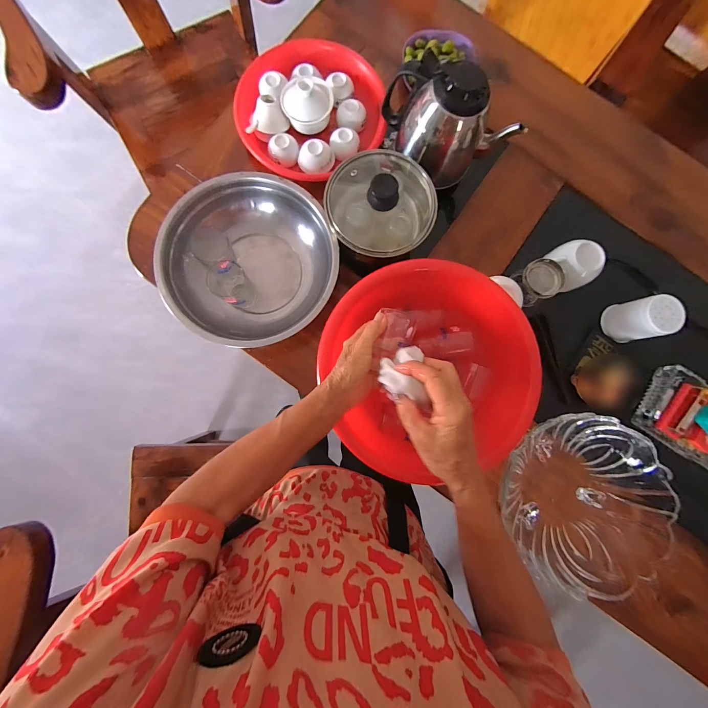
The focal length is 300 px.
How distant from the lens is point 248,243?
51.9 cm

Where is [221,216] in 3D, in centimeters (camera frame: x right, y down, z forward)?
(-20.8, -21.6, 47.4)

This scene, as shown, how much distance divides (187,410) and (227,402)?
15.7 cm

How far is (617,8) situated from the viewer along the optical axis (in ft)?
3.29

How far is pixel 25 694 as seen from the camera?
5.95 inches

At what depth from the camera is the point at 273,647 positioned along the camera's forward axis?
193mm

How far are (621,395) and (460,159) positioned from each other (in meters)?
0.47

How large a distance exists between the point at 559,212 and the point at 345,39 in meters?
0.52

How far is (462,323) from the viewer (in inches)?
18.38

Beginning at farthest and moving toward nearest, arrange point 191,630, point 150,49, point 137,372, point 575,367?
point 137,372, point 150,49, point 575,367, point 191,630

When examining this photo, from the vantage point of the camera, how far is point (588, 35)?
108.0 centimetres

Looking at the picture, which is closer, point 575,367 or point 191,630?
point 191,630

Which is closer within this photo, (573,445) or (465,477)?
(465,477)

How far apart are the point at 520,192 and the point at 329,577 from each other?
635 mm

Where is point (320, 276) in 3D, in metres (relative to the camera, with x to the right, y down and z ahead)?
(-0.054, -0.126, 0.491)

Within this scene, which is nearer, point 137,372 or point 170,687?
point 170,687

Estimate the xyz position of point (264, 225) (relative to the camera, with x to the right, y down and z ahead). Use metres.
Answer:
(-0.144, -0.207, 0.489)

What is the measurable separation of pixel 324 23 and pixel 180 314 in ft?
1.96

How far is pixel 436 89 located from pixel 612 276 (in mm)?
434

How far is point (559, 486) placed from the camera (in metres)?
0.47

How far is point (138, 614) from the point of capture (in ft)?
0.64

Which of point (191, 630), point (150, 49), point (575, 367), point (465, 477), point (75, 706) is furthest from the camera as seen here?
point (150, 49)

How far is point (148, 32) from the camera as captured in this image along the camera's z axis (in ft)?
2.83
